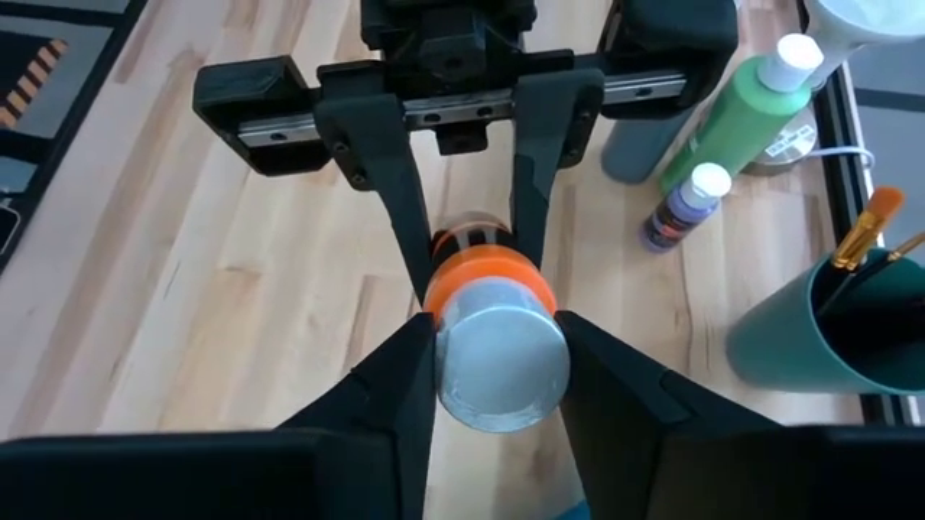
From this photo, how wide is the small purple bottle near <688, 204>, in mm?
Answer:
Maybe 32 mm.
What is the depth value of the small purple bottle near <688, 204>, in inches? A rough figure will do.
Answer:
Around 13 in.
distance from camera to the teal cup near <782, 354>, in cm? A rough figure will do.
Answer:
It's roughly 30 cm from the lens.
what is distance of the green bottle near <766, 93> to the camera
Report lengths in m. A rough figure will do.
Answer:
0.30 m or so.
